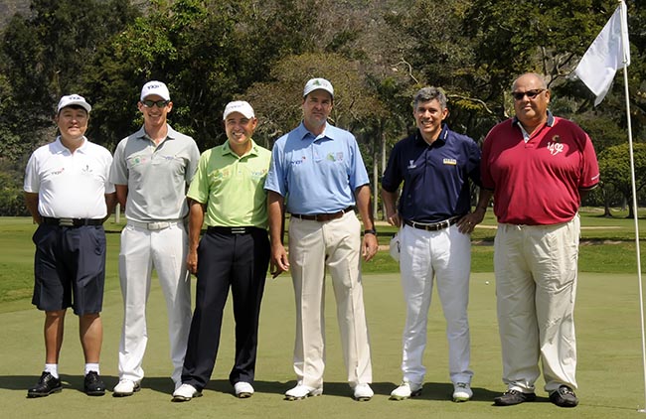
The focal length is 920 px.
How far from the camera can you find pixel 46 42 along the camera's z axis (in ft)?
184

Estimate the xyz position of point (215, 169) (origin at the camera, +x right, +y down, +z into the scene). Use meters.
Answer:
(-0.78, -0.29, 6.63)

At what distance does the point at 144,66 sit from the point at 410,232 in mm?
36257

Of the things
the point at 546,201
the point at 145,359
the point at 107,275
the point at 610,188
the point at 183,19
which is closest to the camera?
the point at 546,201

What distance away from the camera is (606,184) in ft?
219

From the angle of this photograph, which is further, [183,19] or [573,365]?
[183,19]

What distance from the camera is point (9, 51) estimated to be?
179ft

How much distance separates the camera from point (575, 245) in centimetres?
627

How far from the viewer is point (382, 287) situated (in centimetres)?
1368

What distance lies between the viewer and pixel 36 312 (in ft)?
36.8

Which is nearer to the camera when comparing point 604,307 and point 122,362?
point 122,362

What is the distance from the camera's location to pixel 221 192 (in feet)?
21.7

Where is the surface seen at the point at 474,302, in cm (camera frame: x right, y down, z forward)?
(193, 119, 1175)

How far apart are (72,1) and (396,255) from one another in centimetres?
5342

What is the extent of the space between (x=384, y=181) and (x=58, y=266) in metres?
2.49

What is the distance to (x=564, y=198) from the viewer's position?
6.16 metres

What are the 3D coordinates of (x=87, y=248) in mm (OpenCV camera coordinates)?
(-1727, 288, 6766)

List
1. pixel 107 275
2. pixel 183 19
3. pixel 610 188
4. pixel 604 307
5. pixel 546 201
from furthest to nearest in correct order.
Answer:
pixel 610 188, pixel 183 19, pixel 107 275, pixel 604 307, pixel 546 201

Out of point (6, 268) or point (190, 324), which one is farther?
point (6, 268)

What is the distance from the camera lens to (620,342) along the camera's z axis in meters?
8.45

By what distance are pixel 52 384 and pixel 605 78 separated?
4474 mm

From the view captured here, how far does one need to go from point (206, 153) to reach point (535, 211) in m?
2.40

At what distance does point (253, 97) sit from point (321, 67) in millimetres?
3164
